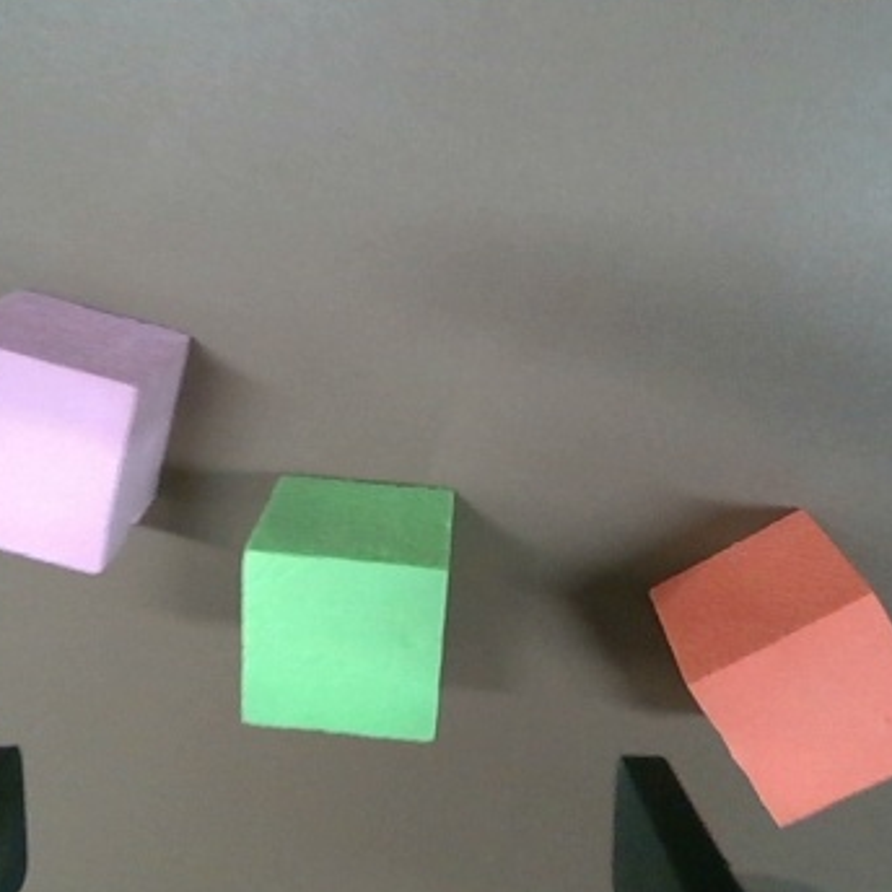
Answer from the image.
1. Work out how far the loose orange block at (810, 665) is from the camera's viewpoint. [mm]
296 mm
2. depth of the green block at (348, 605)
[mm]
299 mm
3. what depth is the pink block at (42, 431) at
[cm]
28.6 cm
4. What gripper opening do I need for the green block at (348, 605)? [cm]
6.2 cm
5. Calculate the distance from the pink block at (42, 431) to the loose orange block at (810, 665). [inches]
9.2 in
